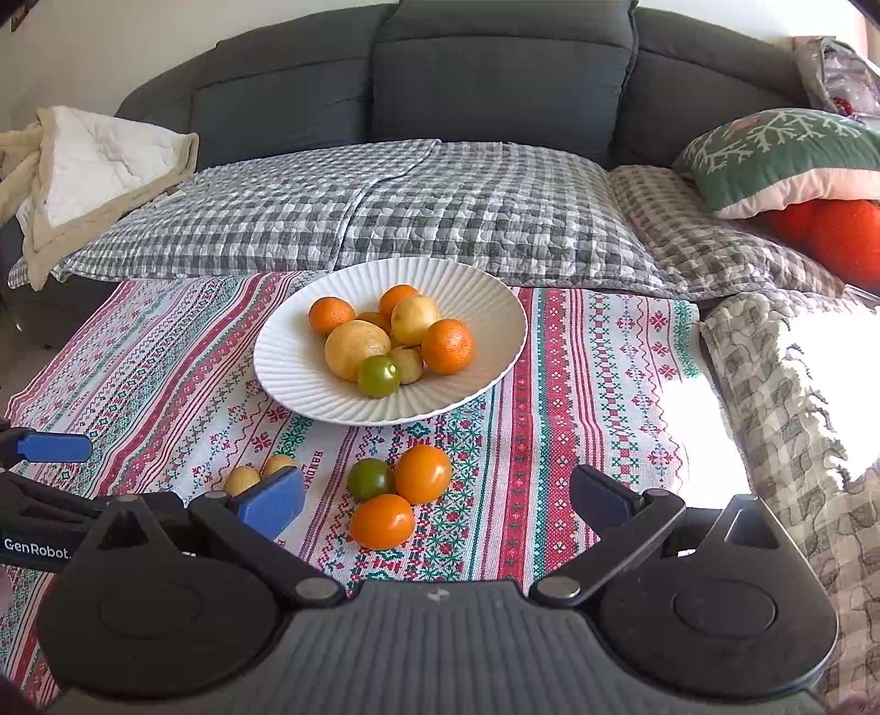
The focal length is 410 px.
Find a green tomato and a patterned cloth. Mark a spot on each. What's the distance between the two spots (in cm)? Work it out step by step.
Green tomato: pixel (370, 477), depth ≈ 23.1 cm
Patterned cloth: pixel (594, 385), depth ≈ 29.5 cm
Difference in the image plane ≈ 16.6 cm
Depth difference = 29.5 - 23.1 = 6.4 cm
Total distance = √(difference in the image plane² + depth difference²) = √(16.6² + 6.4²) = 17.8 cm
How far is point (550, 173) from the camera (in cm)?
59.3
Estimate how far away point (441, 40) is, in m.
0.678
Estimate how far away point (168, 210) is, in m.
0.616
